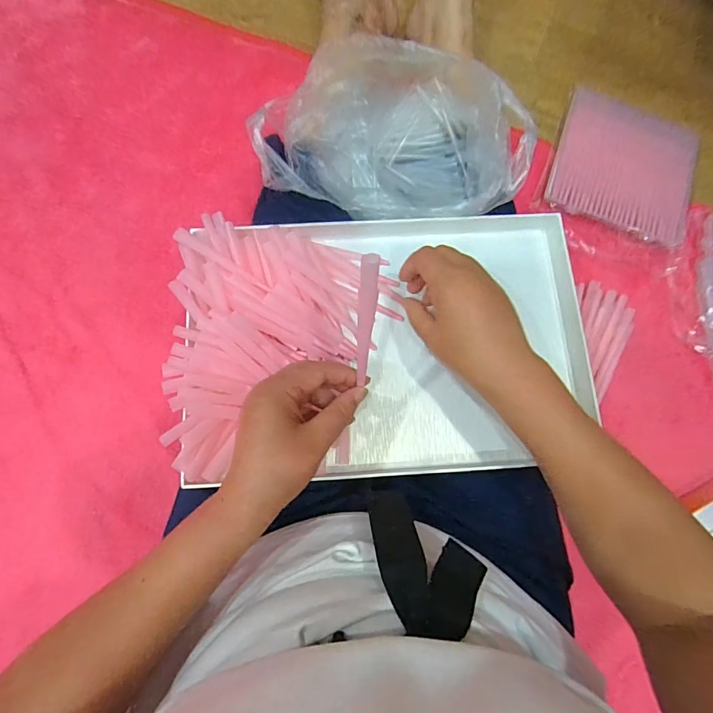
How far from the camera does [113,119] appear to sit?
0.586m

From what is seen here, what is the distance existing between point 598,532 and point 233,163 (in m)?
0.598

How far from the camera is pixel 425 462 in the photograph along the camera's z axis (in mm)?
406

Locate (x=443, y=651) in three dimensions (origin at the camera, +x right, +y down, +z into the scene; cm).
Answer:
(4.3, 14.4, 20.7)

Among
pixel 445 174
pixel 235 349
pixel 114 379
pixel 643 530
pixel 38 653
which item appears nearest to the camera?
pixel 38 653

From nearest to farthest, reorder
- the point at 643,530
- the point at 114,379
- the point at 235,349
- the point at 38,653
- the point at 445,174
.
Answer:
the point at 38,653 → the point at 643,530 → the point at 235,349 → the point at 445,174 → the point at 114,379

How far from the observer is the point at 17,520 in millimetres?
532

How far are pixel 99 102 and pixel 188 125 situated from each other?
0.403 feet

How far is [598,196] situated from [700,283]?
19.8 cm

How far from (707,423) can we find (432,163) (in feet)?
1.675

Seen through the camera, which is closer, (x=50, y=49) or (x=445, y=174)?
(x=445, y=174)

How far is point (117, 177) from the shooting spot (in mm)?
581

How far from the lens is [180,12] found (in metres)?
0.613

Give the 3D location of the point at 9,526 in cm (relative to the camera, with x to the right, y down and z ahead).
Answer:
(-43.4, 21.2, 52.9)

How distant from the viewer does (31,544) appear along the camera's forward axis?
532mm

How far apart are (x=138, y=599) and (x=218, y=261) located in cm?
28.0

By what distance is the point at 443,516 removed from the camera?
0.383 meters

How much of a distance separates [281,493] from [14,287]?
518 mm

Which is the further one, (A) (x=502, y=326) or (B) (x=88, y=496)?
(B) (x=88, y=496)

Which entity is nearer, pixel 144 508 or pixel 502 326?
pixel 502 326

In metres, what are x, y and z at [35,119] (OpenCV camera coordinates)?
(-0.440, -0.326, 0.582)

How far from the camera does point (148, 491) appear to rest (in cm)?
54.7

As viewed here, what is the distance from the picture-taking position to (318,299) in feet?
1.381
